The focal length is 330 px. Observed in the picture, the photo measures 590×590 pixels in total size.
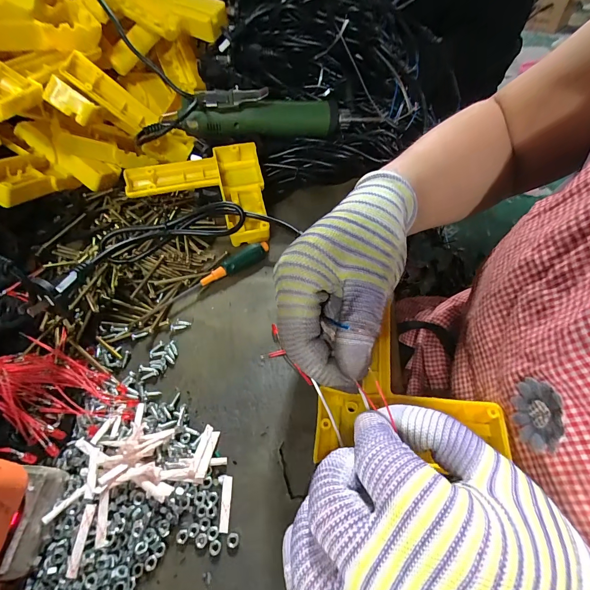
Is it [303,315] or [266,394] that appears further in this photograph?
[266,394]

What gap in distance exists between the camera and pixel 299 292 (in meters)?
0.185

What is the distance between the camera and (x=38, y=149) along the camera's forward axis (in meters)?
0.393

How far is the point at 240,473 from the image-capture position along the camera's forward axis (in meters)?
0.223

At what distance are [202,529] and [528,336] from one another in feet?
0.744

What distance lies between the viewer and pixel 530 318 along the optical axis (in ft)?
0.660

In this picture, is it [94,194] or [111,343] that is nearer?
[111,343]

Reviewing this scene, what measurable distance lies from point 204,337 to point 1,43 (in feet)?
1.125

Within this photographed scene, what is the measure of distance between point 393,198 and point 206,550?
0.799 ft

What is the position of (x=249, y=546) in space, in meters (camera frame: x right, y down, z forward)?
(-0.027, 0.150, 0.199)

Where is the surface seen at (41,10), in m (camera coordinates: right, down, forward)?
(-0.266, -0.299, 0.351)

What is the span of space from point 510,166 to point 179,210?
344 millimetres

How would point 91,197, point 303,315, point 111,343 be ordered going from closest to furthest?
point 303,315, point 111,343, point 91,197

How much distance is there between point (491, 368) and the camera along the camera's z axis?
0.228 metres

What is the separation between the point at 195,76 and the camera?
426mm

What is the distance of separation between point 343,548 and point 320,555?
0.016 m

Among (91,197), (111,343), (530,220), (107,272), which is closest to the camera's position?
(530,220)

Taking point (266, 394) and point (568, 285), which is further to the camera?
point (266, 394)

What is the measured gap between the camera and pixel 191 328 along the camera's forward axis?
0.299 metres

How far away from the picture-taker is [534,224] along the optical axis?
0.229 meters

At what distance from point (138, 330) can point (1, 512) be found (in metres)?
0.149

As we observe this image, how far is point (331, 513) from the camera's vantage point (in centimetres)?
12.8

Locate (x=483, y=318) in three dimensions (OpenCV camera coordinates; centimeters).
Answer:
(13.4, 1.7, 23.8)
